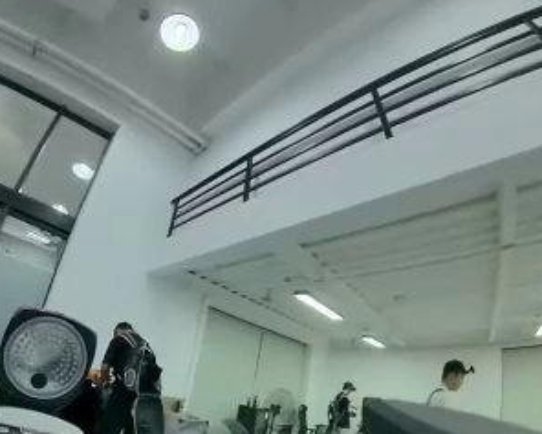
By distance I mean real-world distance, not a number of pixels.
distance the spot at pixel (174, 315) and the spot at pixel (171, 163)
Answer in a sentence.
It's about 252 centimetres.
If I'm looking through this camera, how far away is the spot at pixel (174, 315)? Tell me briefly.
Maybe 368 centimetres.
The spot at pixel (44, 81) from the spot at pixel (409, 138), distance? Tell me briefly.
About 444 centimetres apart.
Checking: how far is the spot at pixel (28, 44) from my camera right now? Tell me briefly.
Estimated at 271 centimetres.
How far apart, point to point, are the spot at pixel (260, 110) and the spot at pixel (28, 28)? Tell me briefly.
Somewhere around 376 centimetres.
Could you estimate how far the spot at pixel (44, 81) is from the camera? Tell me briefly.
Close to 303 centimetres.
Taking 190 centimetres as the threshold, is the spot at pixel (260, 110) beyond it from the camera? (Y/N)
Y
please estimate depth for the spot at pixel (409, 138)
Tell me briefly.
Looks like 195 centimetres.
